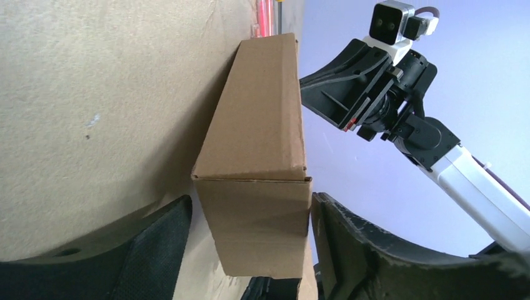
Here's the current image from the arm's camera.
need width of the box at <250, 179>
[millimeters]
About 49 millimeters.
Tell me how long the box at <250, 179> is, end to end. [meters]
About 0.170 meters.
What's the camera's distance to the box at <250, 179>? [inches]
About 4.5 inches.
